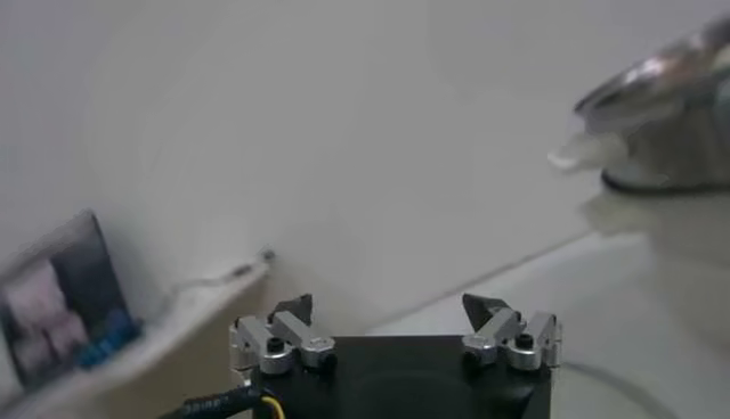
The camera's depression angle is 5°.
